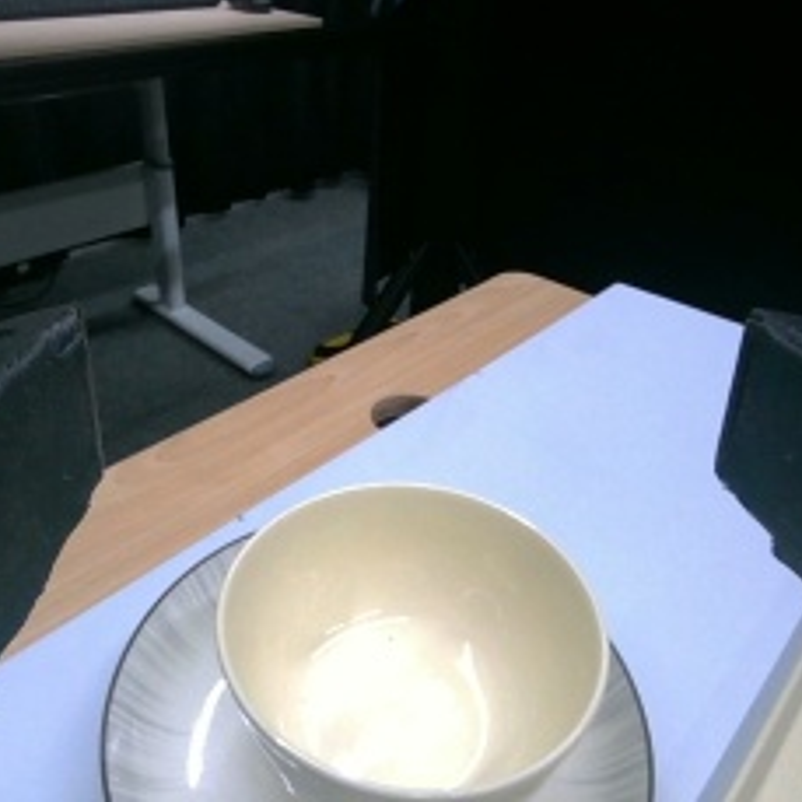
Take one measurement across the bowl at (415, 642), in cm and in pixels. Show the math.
Physical span ≈ 11.8 cm
Edge pixels: (218, 642), (607, 642)
Span in pixels = 607 - 218 = 389 px
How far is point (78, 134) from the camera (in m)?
1.867
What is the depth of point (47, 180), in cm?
186.8
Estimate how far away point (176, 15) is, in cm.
133.6
